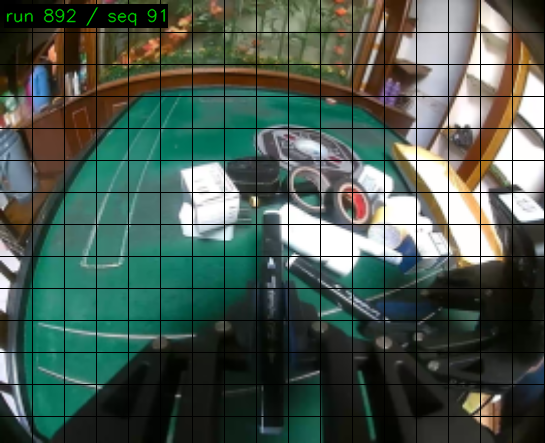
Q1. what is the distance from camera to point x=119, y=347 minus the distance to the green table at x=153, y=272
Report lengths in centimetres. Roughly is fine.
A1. -5 centimeters

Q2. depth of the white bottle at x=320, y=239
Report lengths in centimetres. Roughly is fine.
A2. 18 centimeters

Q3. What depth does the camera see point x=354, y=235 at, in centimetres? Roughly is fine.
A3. 20 centimeters

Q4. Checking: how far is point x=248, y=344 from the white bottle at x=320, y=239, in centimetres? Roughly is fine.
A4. 12 centimeters

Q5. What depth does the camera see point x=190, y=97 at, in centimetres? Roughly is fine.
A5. 45 centimeters

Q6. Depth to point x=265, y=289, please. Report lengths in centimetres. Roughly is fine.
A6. 12 centimeters

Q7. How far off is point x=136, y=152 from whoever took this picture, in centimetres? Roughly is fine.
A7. 26 centimeters

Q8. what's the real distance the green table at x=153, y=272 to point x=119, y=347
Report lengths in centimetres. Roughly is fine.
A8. 7 centimeters

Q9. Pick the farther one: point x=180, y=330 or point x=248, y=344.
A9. point x=180, y=330

